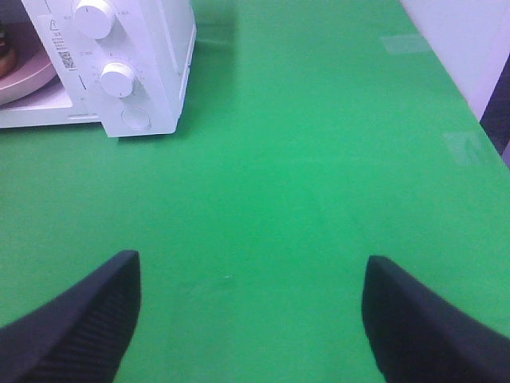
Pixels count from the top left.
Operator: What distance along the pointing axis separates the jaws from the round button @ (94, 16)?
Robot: 32.5cm
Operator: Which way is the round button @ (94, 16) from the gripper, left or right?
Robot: Left
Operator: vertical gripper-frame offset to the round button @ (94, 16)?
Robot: Up 7.9cm
